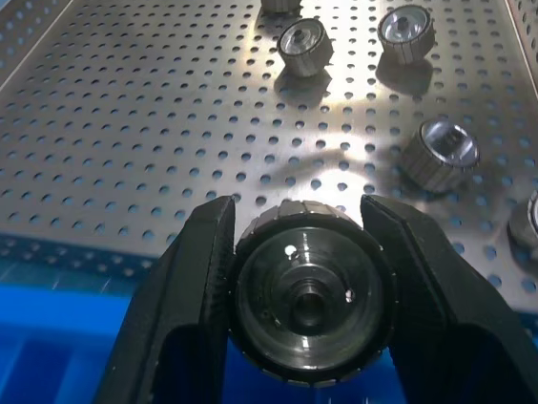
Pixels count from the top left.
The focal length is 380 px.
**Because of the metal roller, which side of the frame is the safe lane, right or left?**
Left

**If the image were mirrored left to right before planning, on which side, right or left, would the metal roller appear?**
Left

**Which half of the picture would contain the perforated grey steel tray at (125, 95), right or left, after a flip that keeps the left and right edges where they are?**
Left

